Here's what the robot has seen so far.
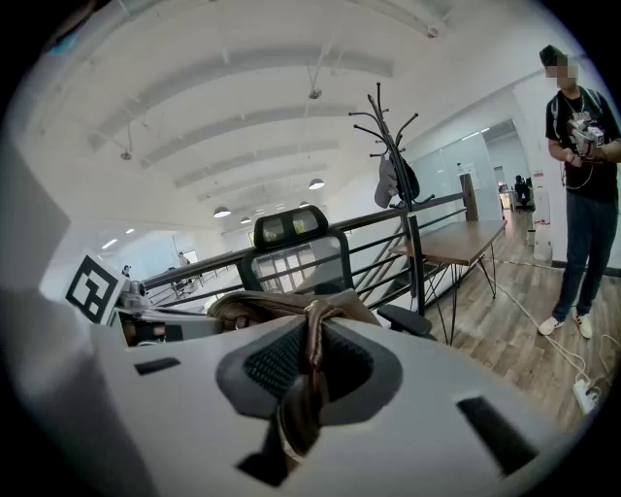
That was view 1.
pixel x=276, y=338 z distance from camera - 2.8 inches
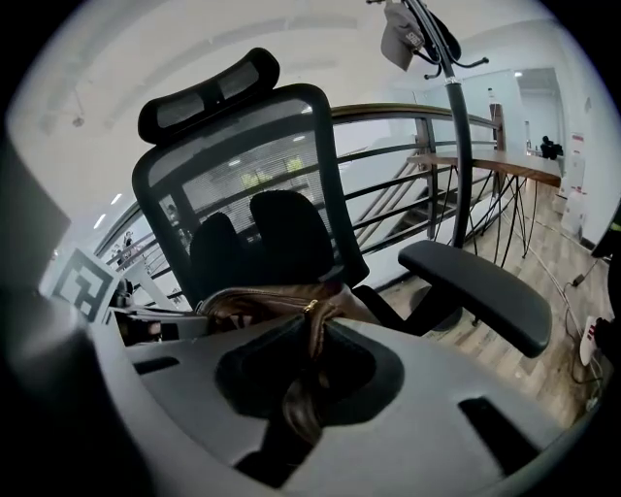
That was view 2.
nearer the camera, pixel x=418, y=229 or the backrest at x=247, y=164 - The backrest at x=247, y=164
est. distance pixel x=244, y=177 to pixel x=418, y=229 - 42.5 inches
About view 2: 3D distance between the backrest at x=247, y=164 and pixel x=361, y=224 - 25.4 inches
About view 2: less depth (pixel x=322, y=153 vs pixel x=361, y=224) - Pixel x=322, y=153
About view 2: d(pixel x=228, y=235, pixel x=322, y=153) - 10.3 inches
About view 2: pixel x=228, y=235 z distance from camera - 11.2 inches
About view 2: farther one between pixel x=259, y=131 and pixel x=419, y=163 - Pixel x=419, y=163
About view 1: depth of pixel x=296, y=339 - 3.5 inches
